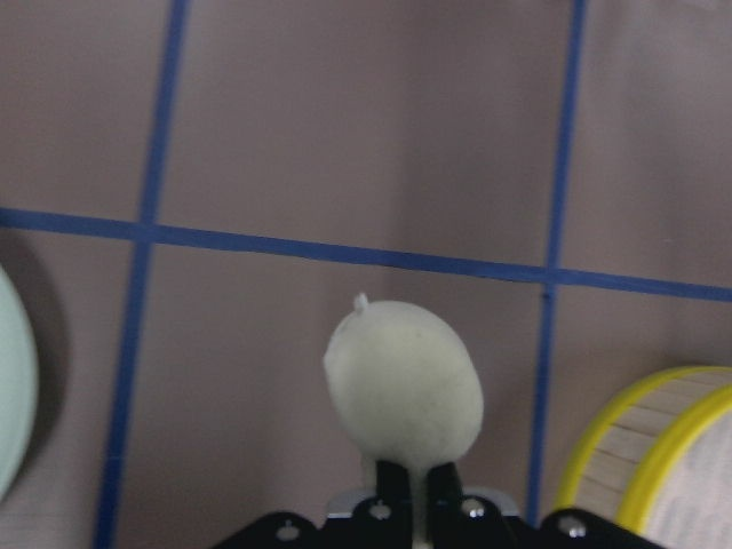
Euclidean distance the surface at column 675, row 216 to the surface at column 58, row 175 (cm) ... 38.4
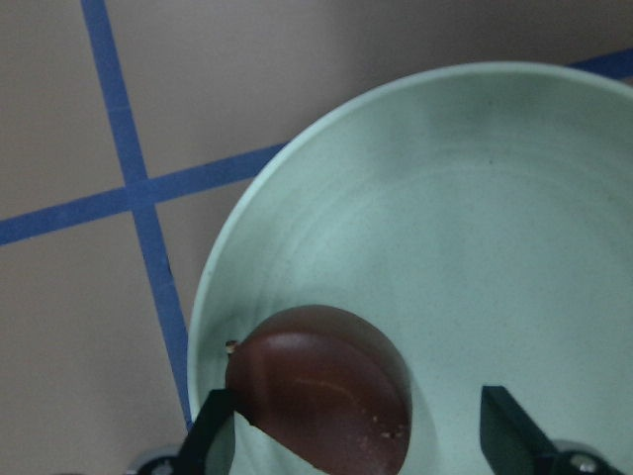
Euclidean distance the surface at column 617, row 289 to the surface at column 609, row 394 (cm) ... 3.8
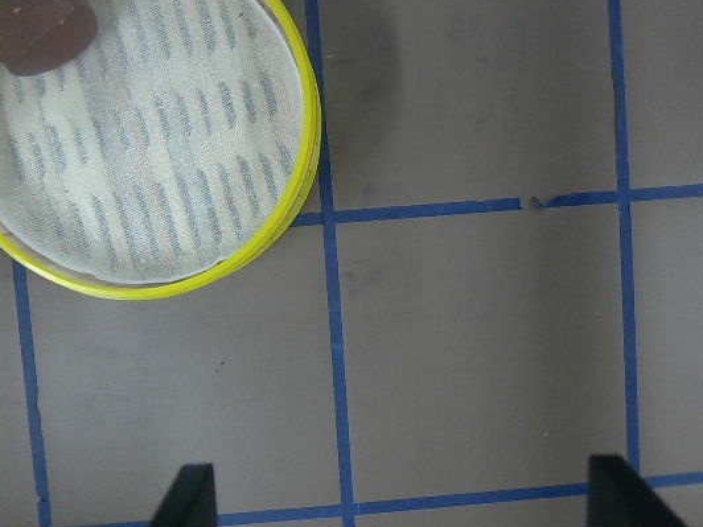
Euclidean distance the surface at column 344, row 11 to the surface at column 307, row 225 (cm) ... 16.8
